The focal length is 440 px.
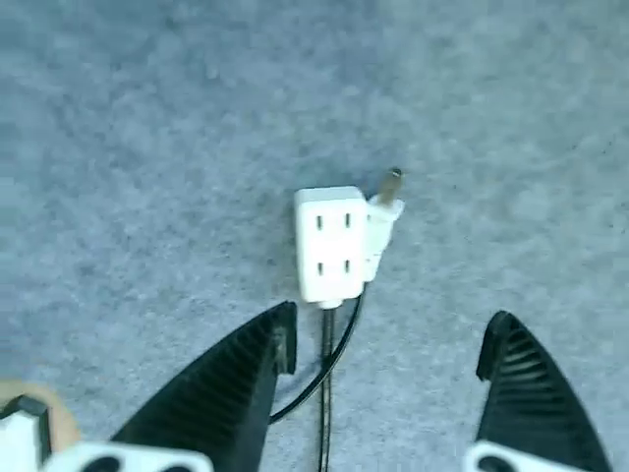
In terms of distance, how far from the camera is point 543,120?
0.725ft

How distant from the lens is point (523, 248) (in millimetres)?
239

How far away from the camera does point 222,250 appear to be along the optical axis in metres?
0.203

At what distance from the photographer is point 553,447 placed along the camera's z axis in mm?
78

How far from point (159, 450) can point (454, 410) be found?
0.217m

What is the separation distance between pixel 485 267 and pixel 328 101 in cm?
12.1

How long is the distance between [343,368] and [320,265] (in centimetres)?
6.9

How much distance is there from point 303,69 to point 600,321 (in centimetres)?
22.4

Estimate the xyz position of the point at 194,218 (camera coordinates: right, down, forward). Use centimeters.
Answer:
(-5.9, -0.8, 19.6)

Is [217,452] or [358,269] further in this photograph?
[358,269]

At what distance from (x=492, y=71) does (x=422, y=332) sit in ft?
0.442

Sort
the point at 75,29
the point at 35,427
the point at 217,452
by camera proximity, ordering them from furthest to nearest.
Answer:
the point at 35,427
the point at 75,29
the point at 217,452

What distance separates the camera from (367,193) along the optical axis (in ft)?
0.687

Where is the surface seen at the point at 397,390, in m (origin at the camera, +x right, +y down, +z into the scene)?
(0.039, 0.086, 0.246)

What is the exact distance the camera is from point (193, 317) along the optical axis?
210mm

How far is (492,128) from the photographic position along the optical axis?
8.47 inches

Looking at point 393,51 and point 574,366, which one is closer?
point 393,51

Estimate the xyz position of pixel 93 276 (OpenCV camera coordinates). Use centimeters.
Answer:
(-10.2, 1.8, 19.5)

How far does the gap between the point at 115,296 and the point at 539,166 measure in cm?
21.4

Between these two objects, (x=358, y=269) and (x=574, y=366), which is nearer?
(x=358, y=269)

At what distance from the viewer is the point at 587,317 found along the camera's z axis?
261 millimetres

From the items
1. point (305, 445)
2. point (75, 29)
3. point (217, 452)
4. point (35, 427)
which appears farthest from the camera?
point (305, 445)

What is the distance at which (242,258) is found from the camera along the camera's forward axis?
20.6cm
